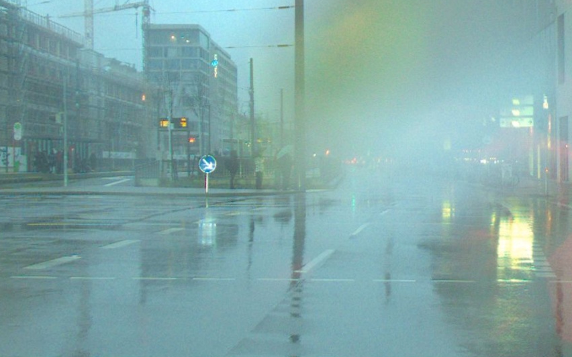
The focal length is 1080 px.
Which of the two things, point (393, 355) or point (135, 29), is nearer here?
point (393, 355)

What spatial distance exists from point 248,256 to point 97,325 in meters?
30.1

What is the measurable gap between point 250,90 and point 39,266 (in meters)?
25.9

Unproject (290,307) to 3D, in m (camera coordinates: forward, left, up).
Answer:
(10.64, -0.05, -1.20)

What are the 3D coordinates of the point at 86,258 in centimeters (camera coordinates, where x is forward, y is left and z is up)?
(1541, 270, -104)

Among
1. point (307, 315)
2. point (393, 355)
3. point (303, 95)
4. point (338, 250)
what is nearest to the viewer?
point (393, 355)

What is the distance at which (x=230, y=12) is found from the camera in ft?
152

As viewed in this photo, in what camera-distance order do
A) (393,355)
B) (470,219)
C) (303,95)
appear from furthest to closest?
(470,219) > (303,95) > (393,355)

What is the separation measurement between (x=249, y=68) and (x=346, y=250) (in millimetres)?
23876

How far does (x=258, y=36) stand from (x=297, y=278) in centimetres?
2744

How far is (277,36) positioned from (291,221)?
8.35 meters

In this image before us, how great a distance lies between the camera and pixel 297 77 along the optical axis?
45.8 m

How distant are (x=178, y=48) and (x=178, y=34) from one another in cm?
50

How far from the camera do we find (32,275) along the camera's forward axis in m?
13.7

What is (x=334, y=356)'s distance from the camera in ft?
26.7

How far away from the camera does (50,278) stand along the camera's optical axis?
1321 centimetres

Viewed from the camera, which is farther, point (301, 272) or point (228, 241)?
point (228, 241)

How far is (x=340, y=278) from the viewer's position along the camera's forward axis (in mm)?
12900

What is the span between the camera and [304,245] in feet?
151

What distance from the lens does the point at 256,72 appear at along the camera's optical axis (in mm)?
39973

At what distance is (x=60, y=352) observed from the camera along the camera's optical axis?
8.33 meters

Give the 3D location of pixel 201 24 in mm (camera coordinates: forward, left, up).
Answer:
(39698, 3030, 5297)

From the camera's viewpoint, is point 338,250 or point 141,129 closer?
point 338,250
